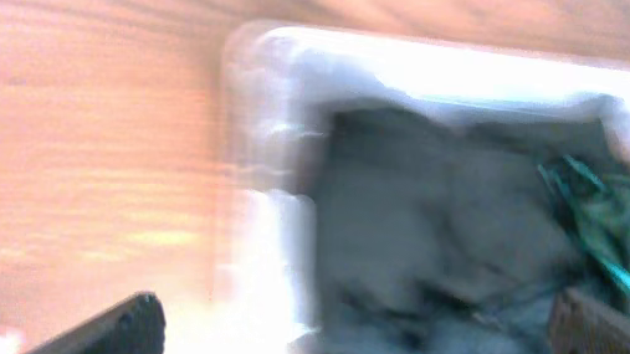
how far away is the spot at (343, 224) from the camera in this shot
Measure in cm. Estimated at 27.2 centimetres.
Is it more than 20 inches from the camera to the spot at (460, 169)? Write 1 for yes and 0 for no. 0
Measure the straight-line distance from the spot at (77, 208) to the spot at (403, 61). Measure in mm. Close to 266 millimetres.
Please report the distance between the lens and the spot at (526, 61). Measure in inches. Its depth is about 10.5 inches.
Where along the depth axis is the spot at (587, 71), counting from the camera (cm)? Its depth is about 27.8 centimetres.
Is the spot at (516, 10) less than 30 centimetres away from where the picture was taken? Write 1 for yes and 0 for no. 0
